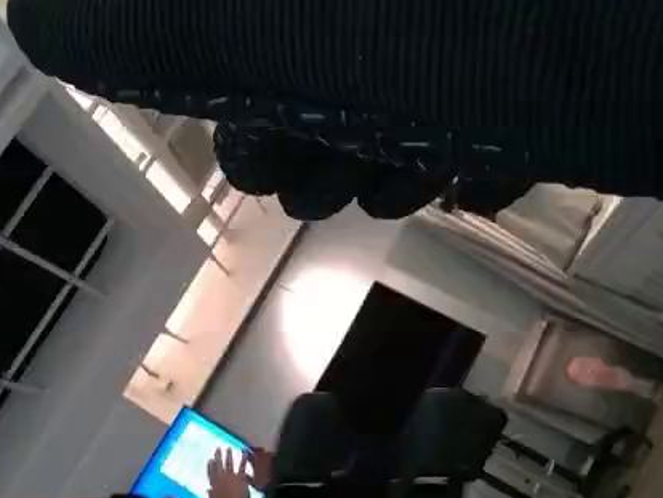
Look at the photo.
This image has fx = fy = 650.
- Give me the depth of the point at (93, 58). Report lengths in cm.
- 8.6 cm
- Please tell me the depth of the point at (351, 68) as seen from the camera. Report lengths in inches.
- 2.9 in
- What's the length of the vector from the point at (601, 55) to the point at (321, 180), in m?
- 0.068 m
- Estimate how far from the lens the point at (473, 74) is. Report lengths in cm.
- 6.8 cm
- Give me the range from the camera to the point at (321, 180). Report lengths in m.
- 0.125 m
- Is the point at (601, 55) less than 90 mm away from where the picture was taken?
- yes
